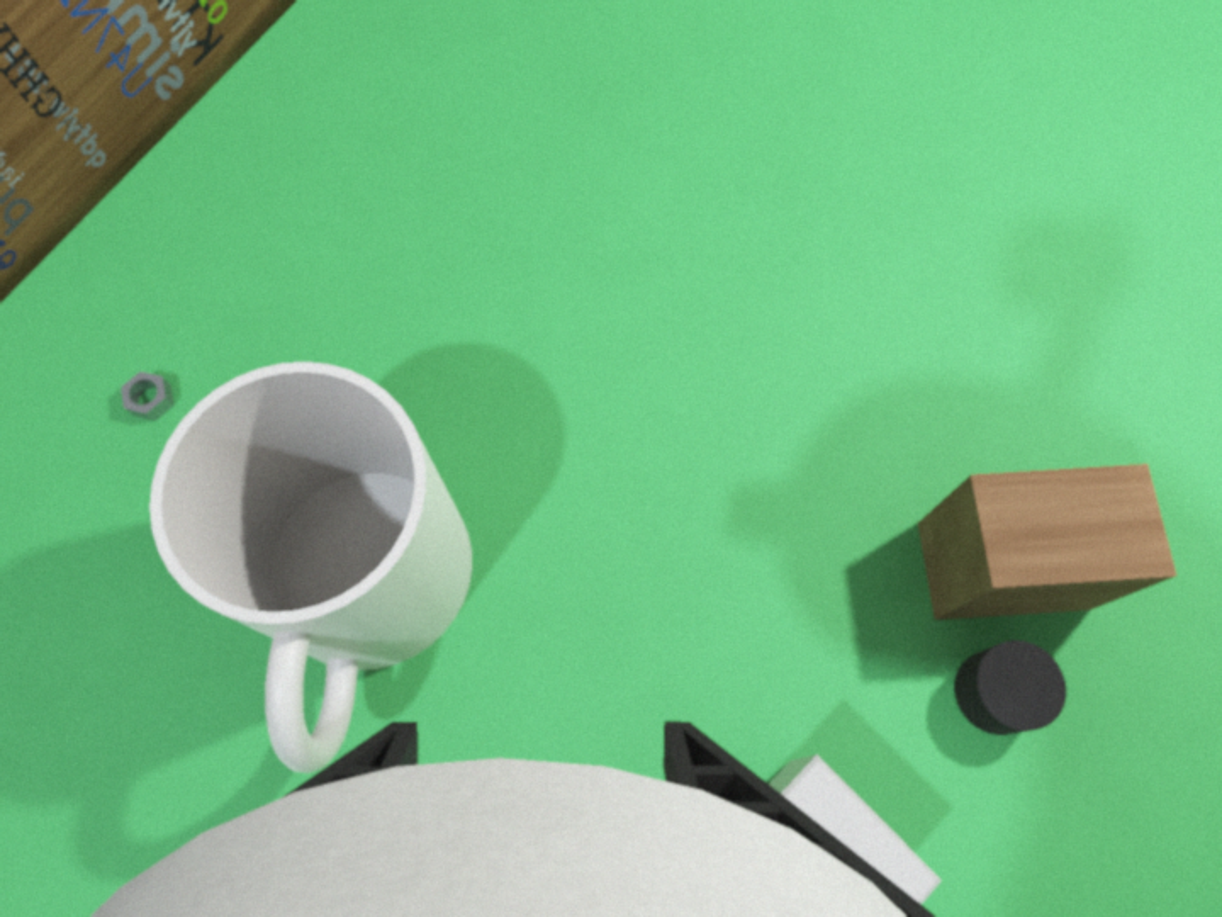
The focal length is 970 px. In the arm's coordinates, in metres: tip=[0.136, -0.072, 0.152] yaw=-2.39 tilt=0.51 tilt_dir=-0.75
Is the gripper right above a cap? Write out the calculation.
Cap: at (1010, 688)
Going straight down, the gripper lands at: (578, 775)
Error right in the picture ≈ 0.146 m
Error up in the picture ≈ 0.027 m
Picture right, in the arm's axes = (cos(yaw), sin(yaw)) = (cos(-2.39), sin(-2.39)) = (-0.731, -0.683)
Picture up, in the arm's axes = (-sin(yaw), cos(yaw)) = (0.683, -0.731)
Move = error right * picture right + error up * picture up = 0.146 * (-0.731, -0.683) + 0.027 * (0.683, -0.731) = (-0.088, -0.119) m
New position = tip + move = (0.136, -0.072) + (-0.088, -0.119) = (0.048, -0.191) m
Distance to move = sqrt((-0.088)^2 + (-0.119)^2) = 0.148 m
Lined up (within 0.02 m)? 0.148 >= 0.02, so no
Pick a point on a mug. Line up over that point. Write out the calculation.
Mug: at (308, 530)
Going straight down, the gripper lands at: (578, 775)
Error right in the picture ≈ -0.101 m
Error up in the picture ≈ 0.086 m
Picture right, in the arm's axes = (cos(yaw), sin(yaw)) = (cos(-2.39), sin(-2.39)) = (-0.731, -0.683)
Picture up, in the arm's axes = (-sin(yaw), cos(yaw)) = (0.683, -0.731)
Move = error right * picture right + error up * picture up = -0.101 * (-0.731, -0.683) + 0.086 * (0.683, -0.731) = (0.133, 0.006) m
New position = tip + move = (0.136, -0.072) + (0.133, 0.006) = (0.269, -0.066) m
Distance to move = sqrt(0.133^2 + 0.006^2) = 0.133 m
Lined up before moving (within 0.02 m)? 0.133 >= 0.02, so no
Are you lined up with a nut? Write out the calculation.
Nut: at (140, 388)
Going straight down, the gripper lands at: (578, 775)
Error right in the picture ≈ -0.174 m
Error up in the picture ≈ 0.145 m
Picture right, in the arm's axes = (cos(yaw), sin(yaw)) = (cos(-2.39), sin(-2.39)) = (-0.731, -0.683)
Picture up, in the arm's axes = (-sin(yaw), cos(yaw)) = (0.683, -0.731)
Move = error right * picture right + error up * picture up = -0.174 * (-0.731, -0.683) + 0.145 * (0.683, -0.731) = (0.226, 0.013) m
New position = tip + move = (0.136, -0.072) + (0.226, 0.013) = (0.362, -0.059) m
Distance to move = sqrt(0.226^2 + 0.013^2) = 0.226 m
Lined up (within 0.02 m)? 0.226 >= 0.02, so no
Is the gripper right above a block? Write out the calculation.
Block: at (1044, 542)
Going straight down, the gripper lands at: (578, 775)
Error right in the picture ≈ 0.148 m
Error up in the picture ≈ 0.068 m
Picture right, in the arm's axes = (cos(yaw), sin(yaw)) = (cos(-2.39), sin(-2.39)) = (-0.731, -0.683)
Picture up, in the arm's axes = (-sin(yaw), cos(yaw)) = (0.683, -0.731)
Move = error right * picture right + error up * picture up = 0.148 * (-0.731, -0.683) + 0.068 * (0.683, -0.731) = (-0.062, -0.151) m
New position = tip + move = (0.136, -0.072) + (-0.062, -0.151) = (0.074, -0.223) m
Distance to move = sqrt((-0.062)^2 + (-0.151)^2) = 0.163 m
Lined up (within 0.02 m)? 0.163 >= 0.02, so no
